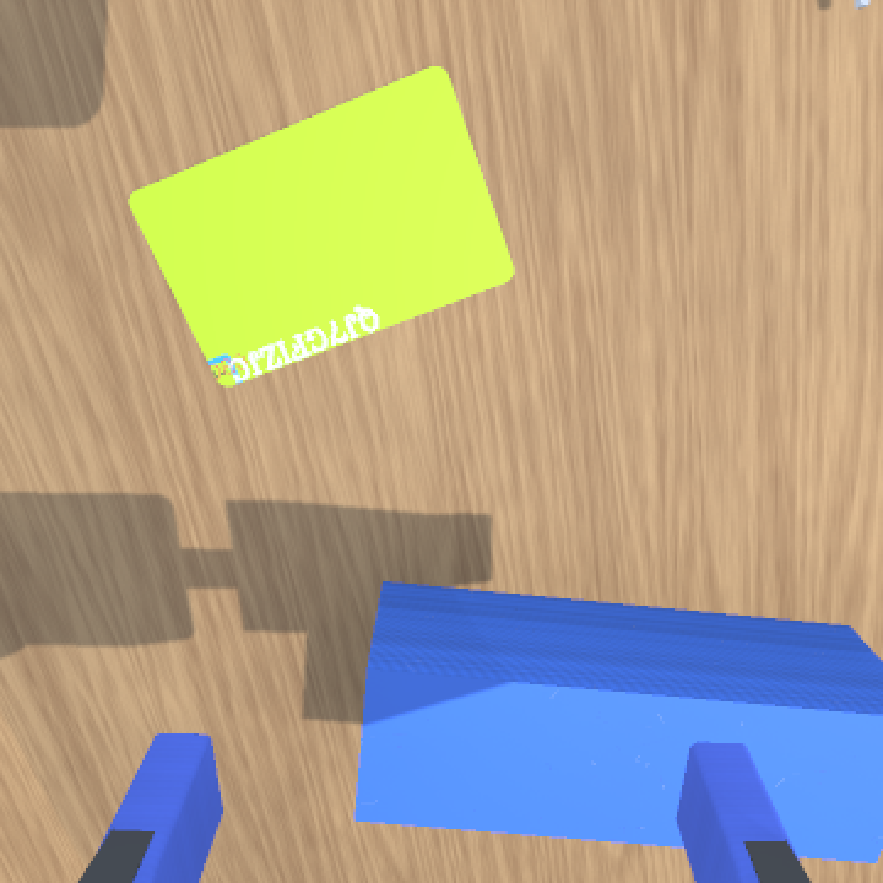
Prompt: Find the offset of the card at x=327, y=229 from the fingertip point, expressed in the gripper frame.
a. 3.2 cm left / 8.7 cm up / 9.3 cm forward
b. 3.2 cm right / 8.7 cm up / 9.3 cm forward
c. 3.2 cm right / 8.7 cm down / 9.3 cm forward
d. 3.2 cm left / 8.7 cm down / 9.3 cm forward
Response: a

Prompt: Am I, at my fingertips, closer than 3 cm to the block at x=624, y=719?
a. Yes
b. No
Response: b

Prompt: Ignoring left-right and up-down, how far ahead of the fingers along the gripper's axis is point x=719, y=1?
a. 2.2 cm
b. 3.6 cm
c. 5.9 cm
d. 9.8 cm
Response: d

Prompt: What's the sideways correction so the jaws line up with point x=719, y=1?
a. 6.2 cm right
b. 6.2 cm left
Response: a

